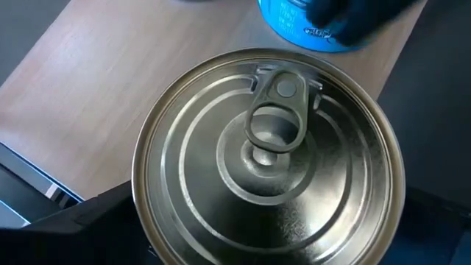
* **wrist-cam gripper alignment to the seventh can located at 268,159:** Right 0.0 cm / up 2.1 cm
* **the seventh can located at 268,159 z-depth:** 7.9 cm
